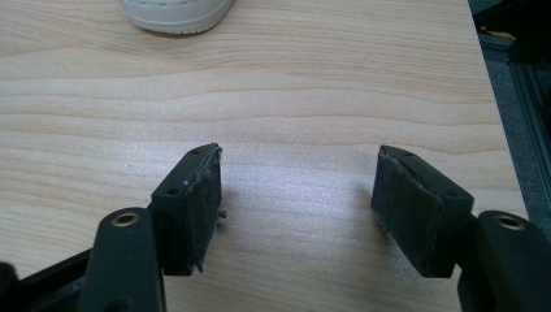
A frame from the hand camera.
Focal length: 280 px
From the camera's point of view, is the spot at pixel (399, 178) more than 10 cm away? Yes or no?
=> No.
From the camera's point of view, is the spot at pixel (394, 154) more than 3 cm away? Yes or no?
=> Yes.
From the camera's point of view, is the spot at pixel (276, 69) more than 7.8 cm away? Yes or no?
=> Yes.
